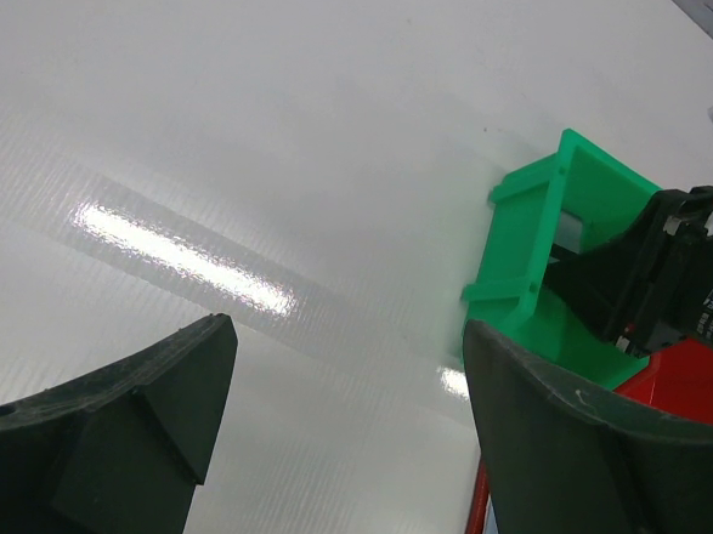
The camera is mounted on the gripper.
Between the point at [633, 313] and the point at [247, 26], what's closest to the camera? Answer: The point at [633, 313].
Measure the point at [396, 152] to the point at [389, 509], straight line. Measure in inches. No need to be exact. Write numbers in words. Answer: Eleven inches.
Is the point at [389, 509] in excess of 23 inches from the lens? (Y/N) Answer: N.
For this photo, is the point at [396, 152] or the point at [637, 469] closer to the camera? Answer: The point at [637, 469].
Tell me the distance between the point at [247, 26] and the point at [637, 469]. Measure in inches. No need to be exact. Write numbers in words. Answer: Fifteen inches.
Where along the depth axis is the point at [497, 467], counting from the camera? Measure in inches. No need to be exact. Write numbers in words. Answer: Four inches.
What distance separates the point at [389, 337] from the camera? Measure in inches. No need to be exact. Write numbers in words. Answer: Fourteen inches.
